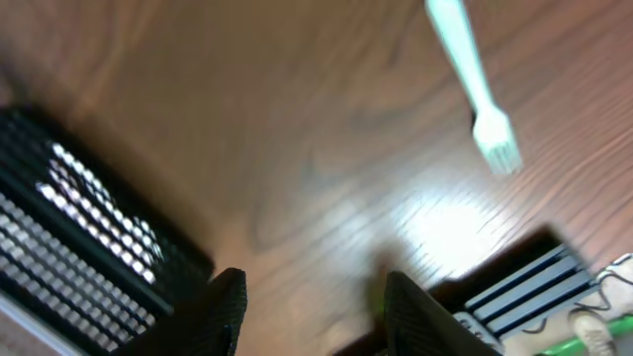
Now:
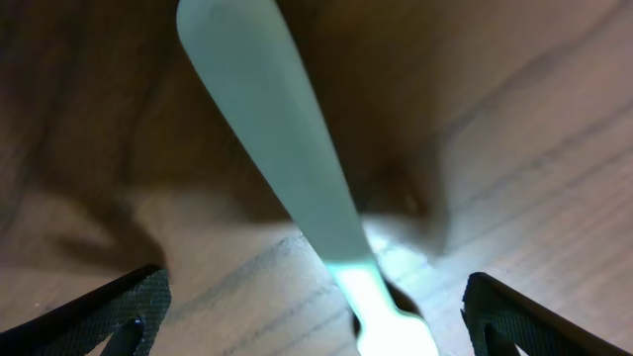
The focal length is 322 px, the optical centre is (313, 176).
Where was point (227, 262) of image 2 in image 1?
[425, 85]
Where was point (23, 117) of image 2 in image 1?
[370, 28]
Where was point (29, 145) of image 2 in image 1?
[369, 38]
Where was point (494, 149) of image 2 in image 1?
[537, 34]
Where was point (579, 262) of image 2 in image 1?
[586, 91]
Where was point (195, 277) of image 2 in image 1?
[411, 92]
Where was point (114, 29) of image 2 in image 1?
out of view
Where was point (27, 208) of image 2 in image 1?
[361, 61]
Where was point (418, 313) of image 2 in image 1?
[504, 117]
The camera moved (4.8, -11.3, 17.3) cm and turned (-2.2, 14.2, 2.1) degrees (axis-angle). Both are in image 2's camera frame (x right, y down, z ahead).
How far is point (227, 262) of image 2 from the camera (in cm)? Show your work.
Same point in image 1: (425, 85)
Lens distortion: small
Corrected for the turn = (425, 85) rotated by (2.2, -14.2, -2.1) degrees = (338, 74)
Shift in y = 74 - 262 = -188 px
Pixels from centre = 74 - 176 = -102 px
Depth = (focal length * move down - pixels from centre * move ahead) / shift = (322 * (-11.3) - (-102) * 17.3) / (-188) = (-3638.6 - (-1764.6)) / (-188) = -1874 / (-188) = 10.0 cm
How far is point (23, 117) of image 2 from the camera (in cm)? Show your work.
Same point in image 1: (370, 28)
Lens distortion: small
Corrected for the turn = (370, 28) rotated by (2.2, -14.2, -2.1) degrees = (284, 14)
Shift in x = 284 - 23 = 261 px
Pixels from centre = 284 - 313 = -29 px
Depth = (focal length * move right - pixels from centre * move ahead) / shift = (322 * 4.8 - (-29) * 17.3) / 261 = (1545.6 - (-501.7)) / 261 = 2047.3 / 261 = 7.8 cm
